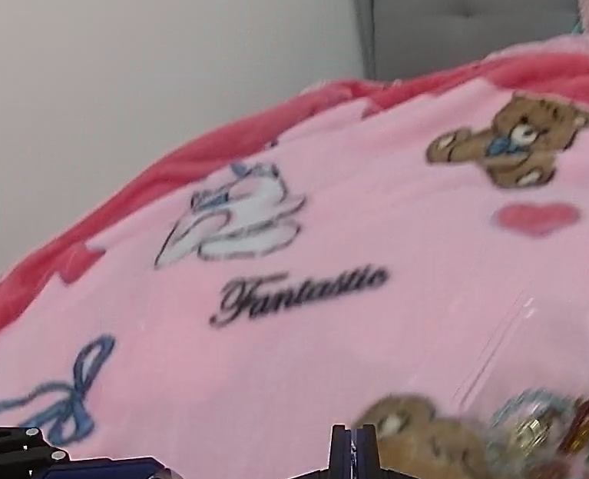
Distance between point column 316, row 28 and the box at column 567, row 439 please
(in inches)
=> 45.0
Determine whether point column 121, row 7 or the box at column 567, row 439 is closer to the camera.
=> box at column 567, row 439
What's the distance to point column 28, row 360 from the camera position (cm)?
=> 48.4
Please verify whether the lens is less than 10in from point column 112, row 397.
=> No
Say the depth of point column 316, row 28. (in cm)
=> 114.2
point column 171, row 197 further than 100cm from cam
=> No
